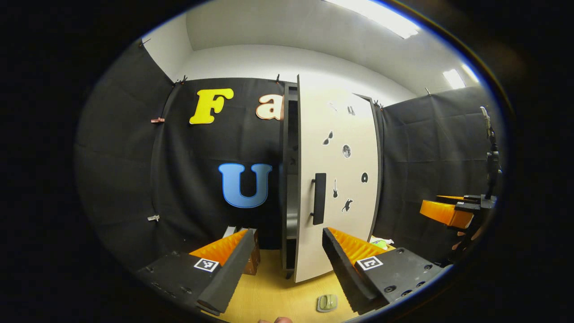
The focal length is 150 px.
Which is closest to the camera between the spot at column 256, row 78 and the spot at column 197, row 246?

the spot at column 197, row 246

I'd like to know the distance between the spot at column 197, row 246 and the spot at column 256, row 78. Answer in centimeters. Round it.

about 151 cm

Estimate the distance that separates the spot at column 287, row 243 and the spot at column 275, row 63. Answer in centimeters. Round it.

about 145 cm

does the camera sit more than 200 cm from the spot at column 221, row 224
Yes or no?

no

